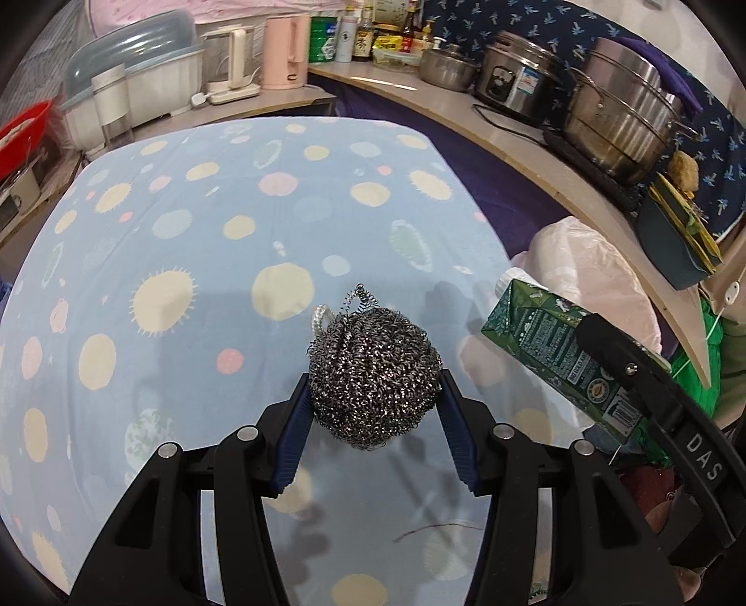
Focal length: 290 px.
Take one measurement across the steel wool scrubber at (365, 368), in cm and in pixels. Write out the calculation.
Actual span ≈ 5.4 cm
Opposite edges: (322, 426), (405, 316)
Span in the image = √((405 - 322)² + (426 - 316)²) = 138 px
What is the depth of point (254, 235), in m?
0.249
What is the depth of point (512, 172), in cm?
45.1
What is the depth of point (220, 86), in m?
0.513
